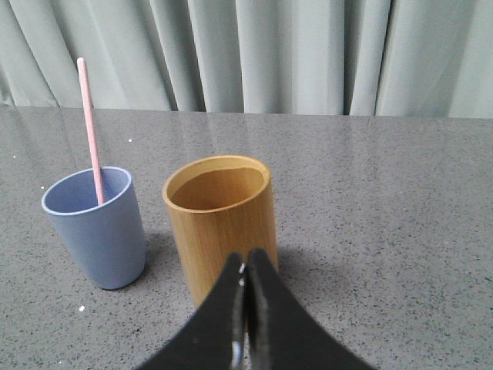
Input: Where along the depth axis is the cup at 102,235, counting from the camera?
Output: 33.0 cm
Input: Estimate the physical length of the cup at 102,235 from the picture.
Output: 11.9 cm
